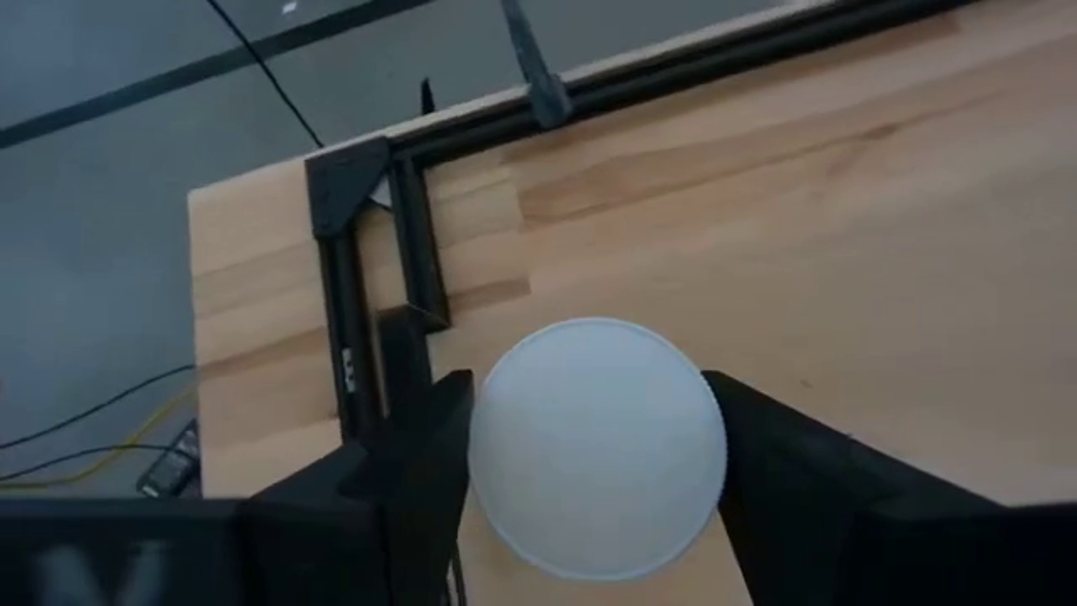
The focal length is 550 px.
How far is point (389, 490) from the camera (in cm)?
6.2
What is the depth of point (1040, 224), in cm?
30.0
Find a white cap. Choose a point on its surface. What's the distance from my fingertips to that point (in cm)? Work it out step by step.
Where the fingertips would meet: at (592, 402), depth ~ 11.0 cm
White cap: at (596, 455), depth ~ 9.2 cm
Ahead = object depth - fingertip depth = 9.2 - 11.0 = -1.8 cm
Right of the fingertips ~ -0.1 cm
Down from the fingertips ~ 0.6 cm
Distance = sqrt(ahead**2 + right**2 + down**2) = sqrt((-1.8)**2 + (-0.1)**2 + 0.6**2) = 1.9 cm
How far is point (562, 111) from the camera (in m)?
0.341
